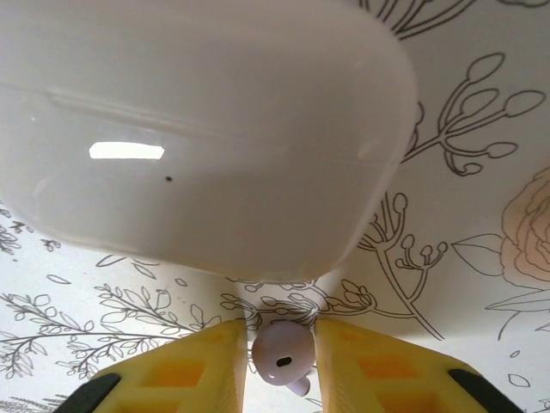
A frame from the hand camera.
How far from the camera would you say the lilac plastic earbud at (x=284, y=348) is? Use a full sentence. The distance from the camera to the lilac plastic earbud at (x=284, y=348) is 8.4 centimeters.
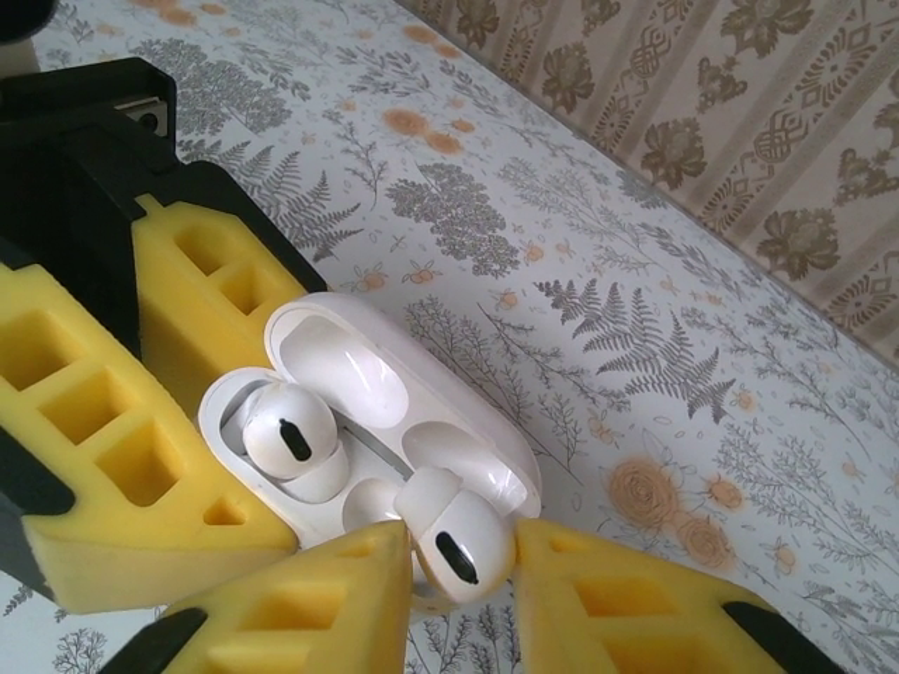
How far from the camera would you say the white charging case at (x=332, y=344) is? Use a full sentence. The distance from the camera to the white charging case at (x=332, y=344) is 9.5 centimeters.
